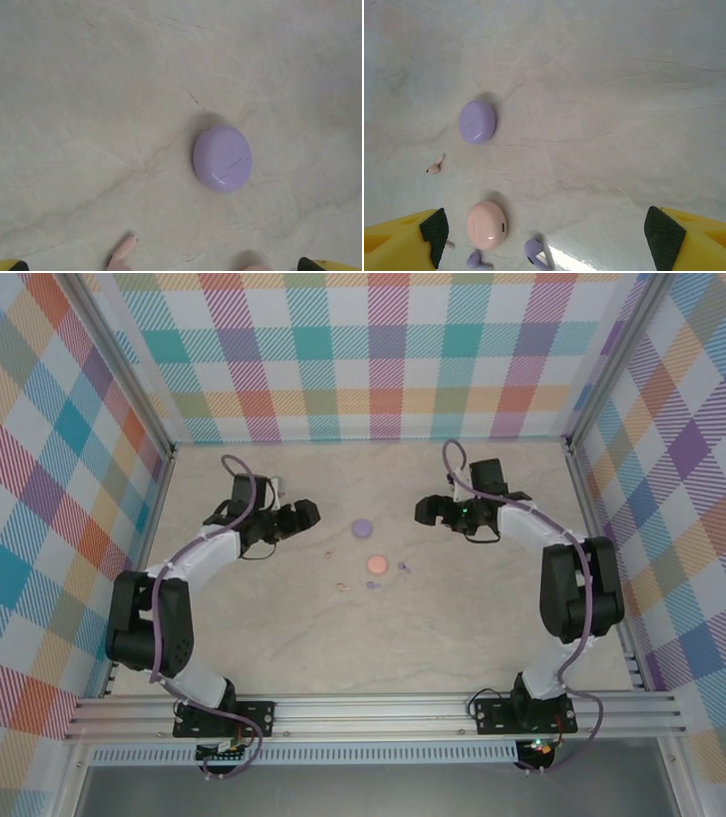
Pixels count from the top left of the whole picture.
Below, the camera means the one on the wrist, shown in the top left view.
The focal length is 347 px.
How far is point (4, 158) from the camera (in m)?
0.178
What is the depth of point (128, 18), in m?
0.231
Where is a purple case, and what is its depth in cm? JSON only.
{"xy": [222, 158], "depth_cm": 24.0}
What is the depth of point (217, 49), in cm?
27.7
